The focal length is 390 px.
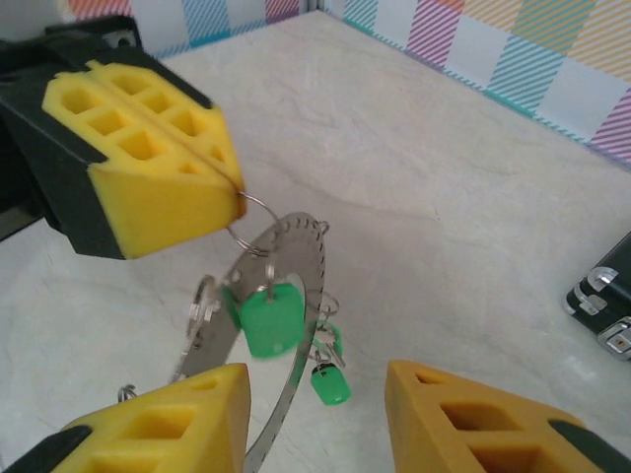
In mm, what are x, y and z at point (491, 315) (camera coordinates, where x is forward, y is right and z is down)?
(364, 171, 74)

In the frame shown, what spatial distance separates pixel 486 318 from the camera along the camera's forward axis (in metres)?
0.363

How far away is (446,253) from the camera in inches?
16.12

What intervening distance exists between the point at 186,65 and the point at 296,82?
0.615 feet

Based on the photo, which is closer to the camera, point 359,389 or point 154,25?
point 359,389

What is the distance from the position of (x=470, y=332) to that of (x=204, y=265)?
0.864ft

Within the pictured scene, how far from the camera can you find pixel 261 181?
47.0 centimetres

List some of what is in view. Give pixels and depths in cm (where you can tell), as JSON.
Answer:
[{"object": "keyring", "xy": [209, 340]}, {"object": "counter", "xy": [414, 197], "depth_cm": 45.9}]

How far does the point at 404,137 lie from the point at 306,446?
404mm

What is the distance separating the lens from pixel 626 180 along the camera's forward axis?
48.5 cm

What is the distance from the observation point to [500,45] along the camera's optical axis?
0.586m

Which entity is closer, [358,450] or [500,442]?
[500,442]

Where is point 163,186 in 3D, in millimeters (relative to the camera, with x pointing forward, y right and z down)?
(106, -41, -14)

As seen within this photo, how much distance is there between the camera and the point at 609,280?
0.316m

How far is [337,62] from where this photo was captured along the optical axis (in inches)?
25.79

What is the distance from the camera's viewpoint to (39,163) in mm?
113

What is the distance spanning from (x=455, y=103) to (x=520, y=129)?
0.099 metres

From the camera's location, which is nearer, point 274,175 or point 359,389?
point 359,389
